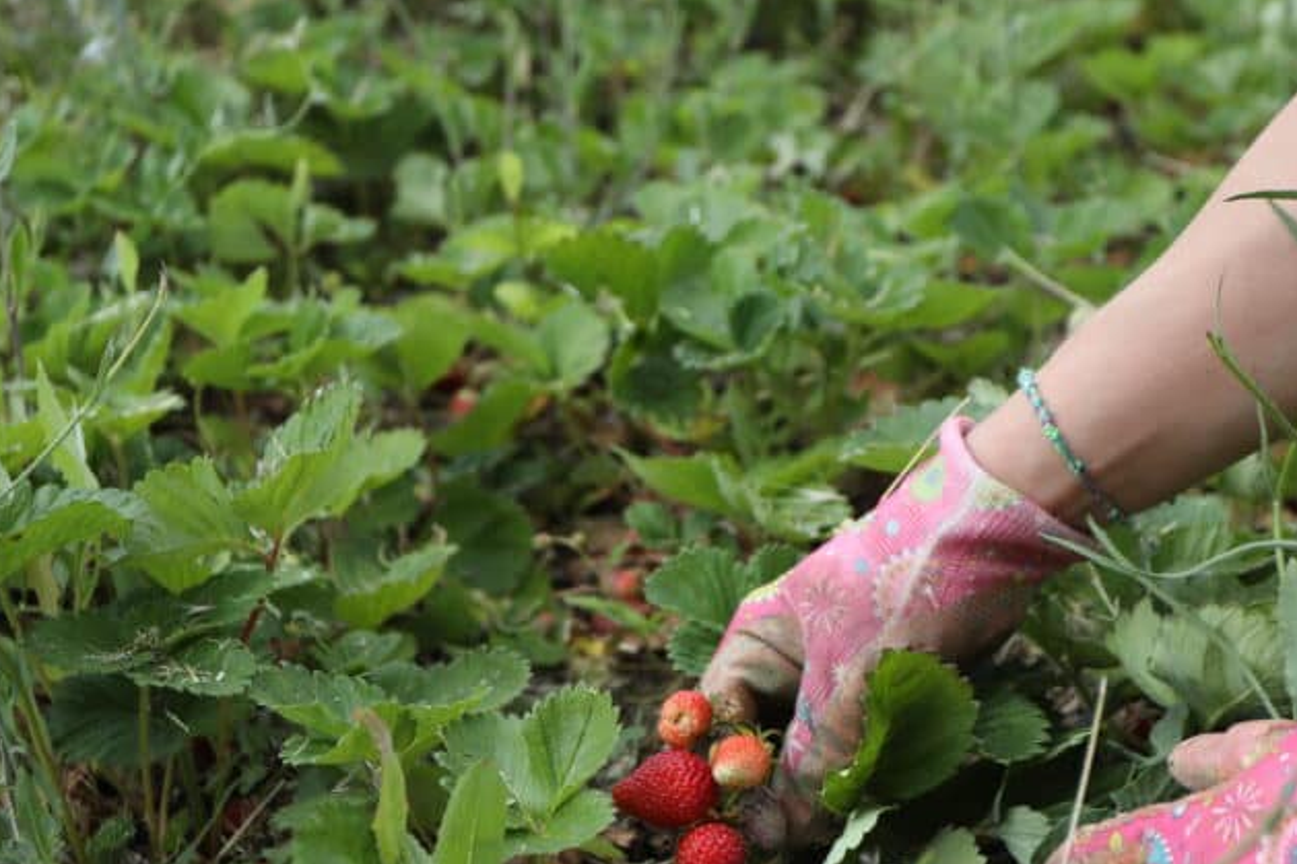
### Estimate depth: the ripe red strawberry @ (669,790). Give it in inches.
35.4 inches

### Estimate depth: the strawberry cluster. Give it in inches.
35.5 inches

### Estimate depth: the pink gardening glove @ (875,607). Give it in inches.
35.7 inches

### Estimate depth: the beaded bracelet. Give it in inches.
35.1 inches

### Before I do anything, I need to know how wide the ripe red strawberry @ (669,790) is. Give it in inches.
1.1 inches

